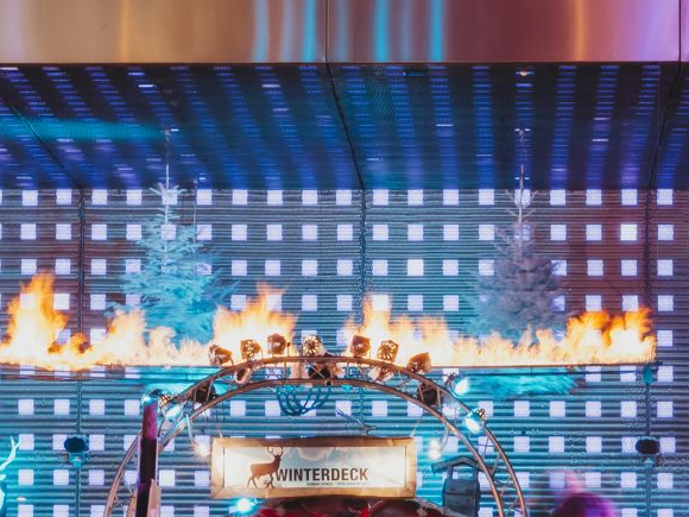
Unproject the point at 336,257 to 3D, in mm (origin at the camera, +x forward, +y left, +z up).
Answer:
(29059, 110, 15)

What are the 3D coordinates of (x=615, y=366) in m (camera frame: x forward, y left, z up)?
(26.37, -3.50, -1.39)

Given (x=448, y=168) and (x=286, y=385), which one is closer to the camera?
(x=286, y=385)

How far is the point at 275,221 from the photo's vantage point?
29214 mm

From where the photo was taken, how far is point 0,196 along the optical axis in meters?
29.3

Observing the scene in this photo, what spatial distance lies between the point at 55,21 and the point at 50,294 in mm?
4337

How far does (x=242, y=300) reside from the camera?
2865cm

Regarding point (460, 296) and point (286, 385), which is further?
point (460, 296)

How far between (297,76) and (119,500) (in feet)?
21.8

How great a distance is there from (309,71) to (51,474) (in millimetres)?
7003

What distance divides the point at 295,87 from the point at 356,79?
2.62 feet

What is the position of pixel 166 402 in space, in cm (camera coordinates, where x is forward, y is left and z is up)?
(2437, 212, -171)

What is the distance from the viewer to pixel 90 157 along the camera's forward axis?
2821cm

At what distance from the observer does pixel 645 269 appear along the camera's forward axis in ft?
94.8

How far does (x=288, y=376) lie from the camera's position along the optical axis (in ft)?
76.9

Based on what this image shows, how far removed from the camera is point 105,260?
1144 inches

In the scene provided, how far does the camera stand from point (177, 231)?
2851 cm

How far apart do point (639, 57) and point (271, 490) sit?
6950 mm

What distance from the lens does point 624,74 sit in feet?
83.7

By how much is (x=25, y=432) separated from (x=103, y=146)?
419cm
